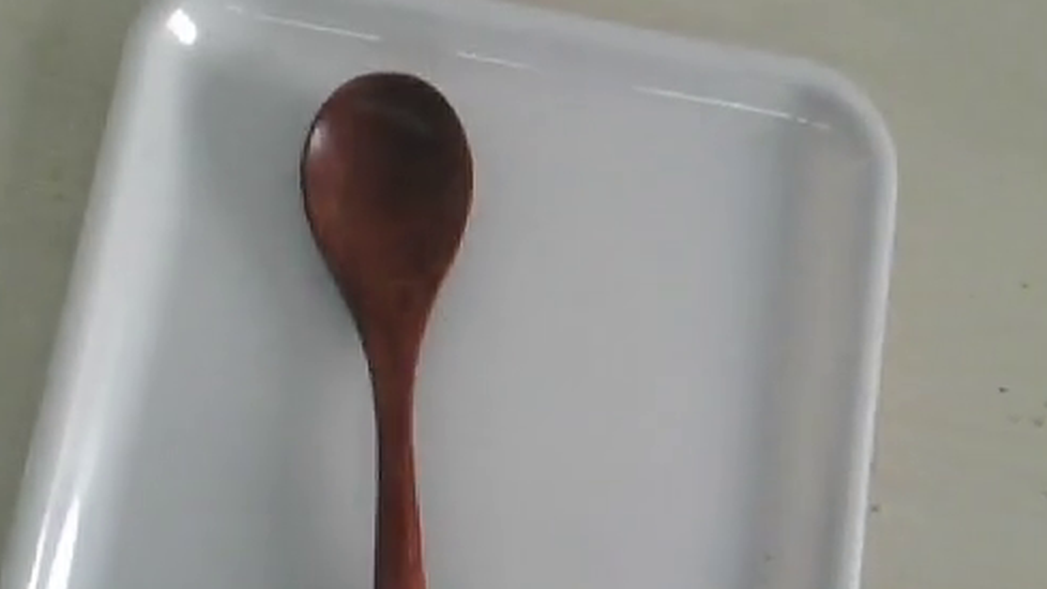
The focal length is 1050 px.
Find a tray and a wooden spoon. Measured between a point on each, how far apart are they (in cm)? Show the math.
Tray: pixel (651, 356), depth: about 27.5 cm
Wooden spoon: pixel (386, 157), depth: about 26.2 cm
Gap in the image plane: about 8.3 cm
Depth gap = 27.5 - 26.2 = 1.3 cm
Distance = sqrt(gap in the image plane^2 + depth gap^2) = sqrt(8.3^2 + 1.3^2) = 8.4 cm
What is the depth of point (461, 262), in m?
0.272
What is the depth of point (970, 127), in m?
0.297
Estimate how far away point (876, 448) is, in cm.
27.9
